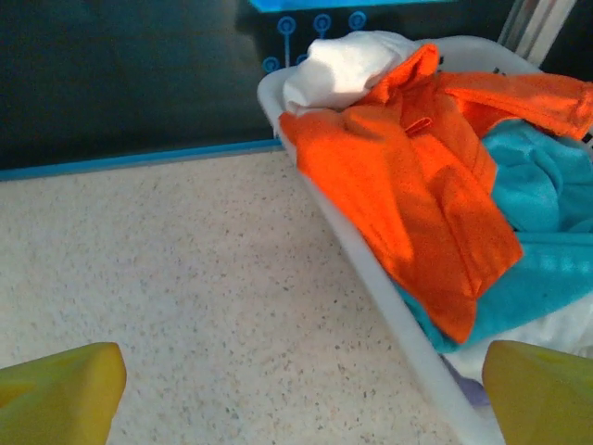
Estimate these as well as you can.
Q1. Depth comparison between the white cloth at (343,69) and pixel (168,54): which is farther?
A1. Pixel (168,54)

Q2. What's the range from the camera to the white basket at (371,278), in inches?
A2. 8.0 inches

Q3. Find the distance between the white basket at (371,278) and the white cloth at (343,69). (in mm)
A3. 199 millimetres

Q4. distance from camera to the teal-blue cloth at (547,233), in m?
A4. 0.245 metres

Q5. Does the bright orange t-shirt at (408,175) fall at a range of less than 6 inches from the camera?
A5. Nope

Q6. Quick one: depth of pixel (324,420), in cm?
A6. 25.3 centimetres

